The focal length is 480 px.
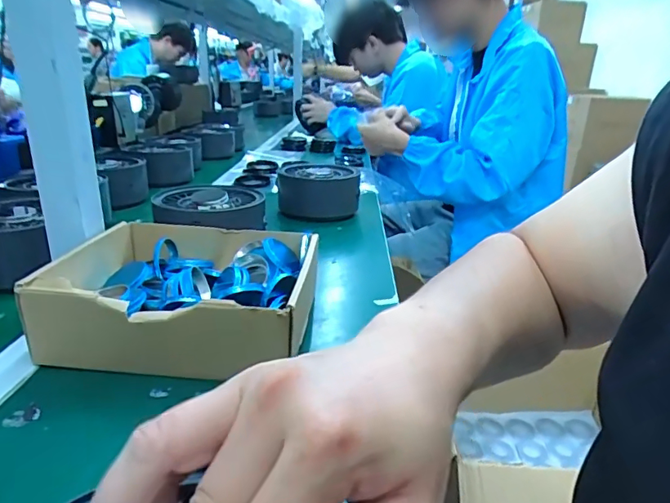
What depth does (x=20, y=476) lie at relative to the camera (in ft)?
0.934

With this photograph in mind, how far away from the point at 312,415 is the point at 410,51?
5.836 ft

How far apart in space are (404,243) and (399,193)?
0.166m

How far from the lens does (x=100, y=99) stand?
135.5cm

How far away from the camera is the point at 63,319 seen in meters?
0.361

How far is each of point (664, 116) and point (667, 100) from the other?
0.037 feet

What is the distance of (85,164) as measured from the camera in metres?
0.456

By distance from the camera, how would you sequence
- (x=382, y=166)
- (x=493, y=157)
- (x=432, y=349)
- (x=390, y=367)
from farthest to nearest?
(x=382, y=166)
(x=493, y=157)
(x=432, y=349)
(x=390, y=367)

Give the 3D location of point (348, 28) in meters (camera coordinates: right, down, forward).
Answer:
(0.073, -1.204, 2.620)

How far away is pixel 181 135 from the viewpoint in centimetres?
123.3

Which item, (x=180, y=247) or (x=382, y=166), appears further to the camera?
(x=382, y=166)

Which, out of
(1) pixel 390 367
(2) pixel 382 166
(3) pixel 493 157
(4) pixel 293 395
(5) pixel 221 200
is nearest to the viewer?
(4) pixel 293 395

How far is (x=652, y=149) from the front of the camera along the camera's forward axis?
9.08 inches

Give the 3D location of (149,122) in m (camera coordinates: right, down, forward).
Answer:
(-0.624, -0.436, 1.633)

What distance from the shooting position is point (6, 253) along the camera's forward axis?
1.666ft

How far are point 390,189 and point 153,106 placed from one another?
3.003ft

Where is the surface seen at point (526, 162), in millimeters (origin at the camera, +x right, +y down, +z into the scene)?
(441, -204, 1114)

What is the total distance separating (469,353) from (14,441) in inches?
11.46

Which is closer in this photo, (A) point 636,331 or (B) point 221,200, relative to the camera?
(A) point 636,331

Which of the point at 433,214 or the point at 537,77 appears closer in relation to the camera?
the point at 537,77

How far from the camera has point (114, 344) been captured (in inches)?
14.42

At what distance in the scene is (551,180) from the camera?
1191 mm

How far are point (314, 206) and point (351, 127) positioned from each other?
99.6 cm
